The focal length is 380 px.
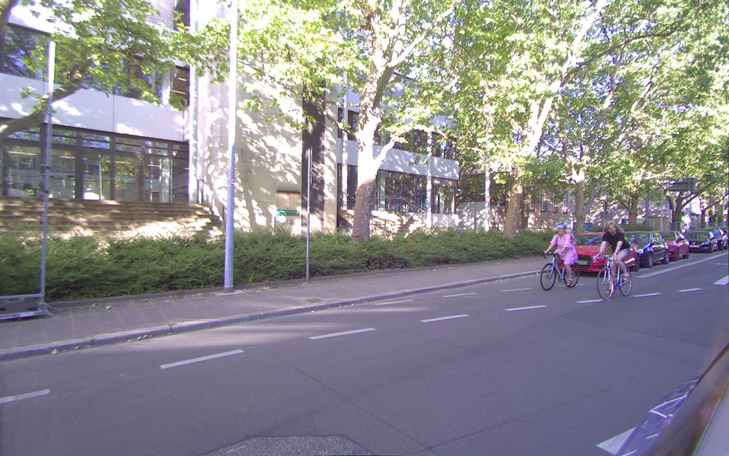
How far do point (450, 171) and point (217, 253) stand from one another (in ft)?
92.4

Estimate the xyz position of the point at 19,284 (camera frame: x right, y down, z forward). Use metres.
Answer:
(-5.51, 0.94, 6.10)

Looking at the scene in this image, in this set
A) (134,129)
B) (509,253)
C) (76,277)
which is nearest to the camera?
(76,277)

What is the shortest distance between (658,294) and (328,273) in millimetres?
7702

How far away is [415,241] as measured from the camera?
13317 mm

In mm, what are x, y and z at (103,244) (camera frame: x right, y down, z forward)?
(-5344, 413, 7863)

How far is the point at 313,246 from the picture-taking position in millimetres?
10338

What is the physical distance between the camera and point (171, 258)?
8077 millimetres

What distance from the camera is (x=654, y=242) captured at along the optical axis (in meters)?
15.5

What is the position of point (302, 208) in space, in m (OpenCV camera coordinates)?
(-2.81, -0.72, 18.61)

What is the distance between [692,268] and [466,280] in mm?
10413

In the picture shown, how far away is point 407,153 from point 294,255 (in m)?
22.3

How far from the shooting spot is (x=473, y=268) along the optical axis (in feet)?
42.2

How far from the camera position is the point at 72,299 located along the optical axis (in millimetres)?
6455

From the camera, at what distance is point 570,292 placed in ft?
29.1

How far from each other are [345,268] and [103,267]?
18.1 feet

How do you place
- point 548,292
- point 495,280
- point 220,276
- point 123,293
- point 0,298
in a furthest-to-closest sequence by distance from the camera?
point 495,280 → point 548,292 → point 220,276 → point 123,293 → point 0,298

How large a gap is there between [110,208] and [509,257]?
15.6 metres

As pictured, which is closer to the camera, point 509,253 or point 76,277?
point 76,277

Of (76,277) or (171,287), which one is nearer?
(76,277)

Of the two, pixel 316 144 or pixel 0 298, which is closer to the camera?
pixel 0 298

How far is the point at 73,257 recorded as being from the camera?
6794 mm

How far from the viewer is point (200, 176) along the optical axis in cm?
1720
